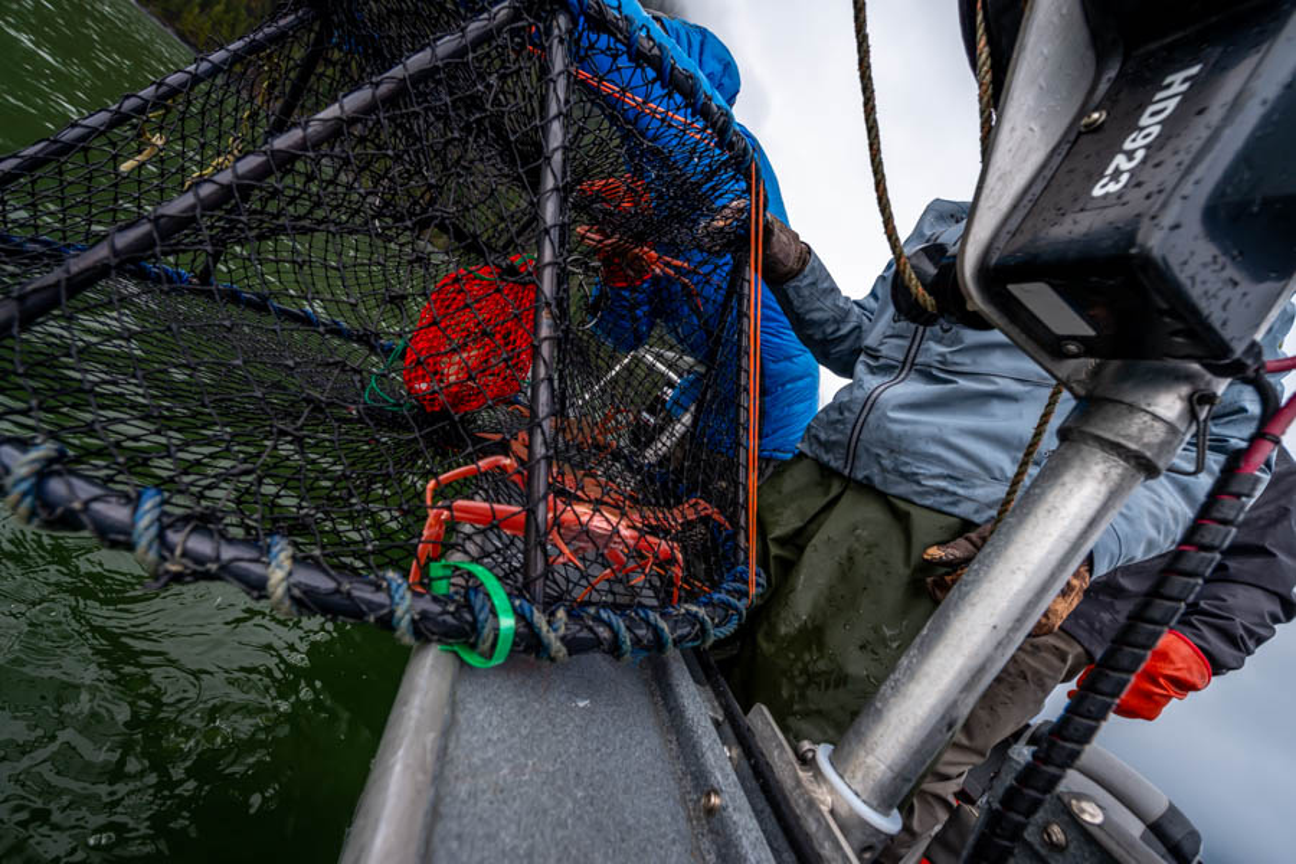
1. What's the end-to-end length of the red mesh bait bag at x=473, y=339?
approx. 0.254 meters
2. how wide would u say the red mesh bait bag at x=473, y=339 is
approx. 0.177 meters
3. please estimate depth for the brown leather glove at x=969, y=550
approx. 0.878 meters
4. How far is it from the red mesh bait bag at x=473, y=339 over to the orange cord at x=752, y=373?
approx. 0.399 meters
